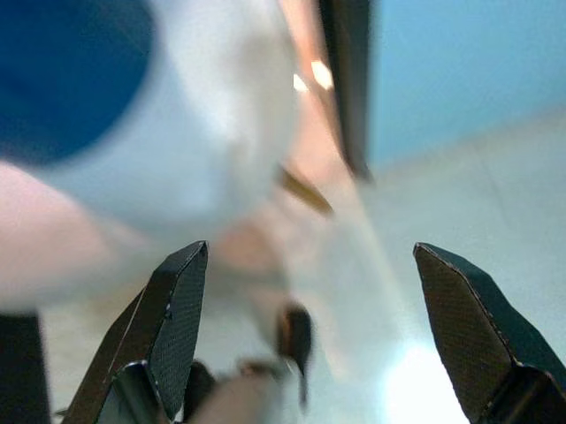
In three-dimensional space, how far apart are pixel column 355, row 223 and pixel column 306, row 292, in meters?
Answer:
0.155
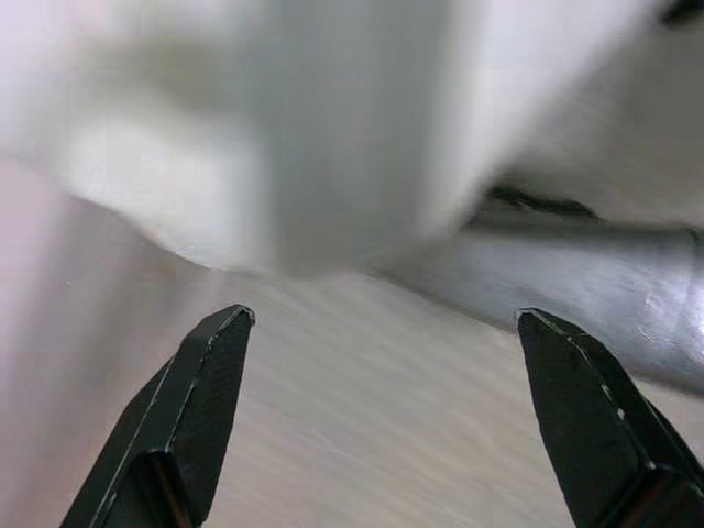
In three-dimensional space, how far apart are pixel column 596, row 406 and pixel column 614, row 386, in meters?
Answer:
0.005
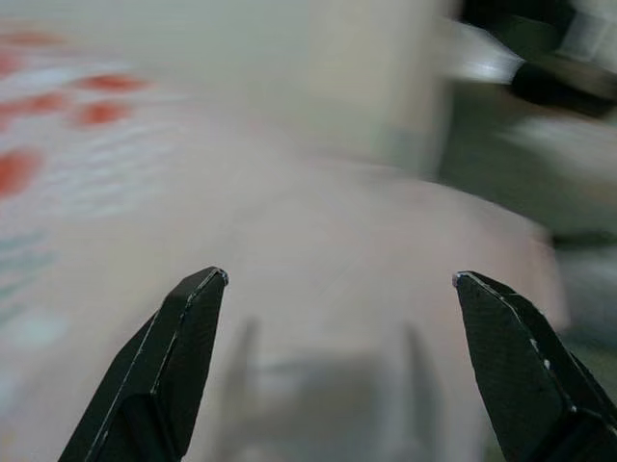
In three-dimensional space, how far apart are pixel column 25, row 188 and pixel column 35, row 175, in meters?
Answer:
0.009
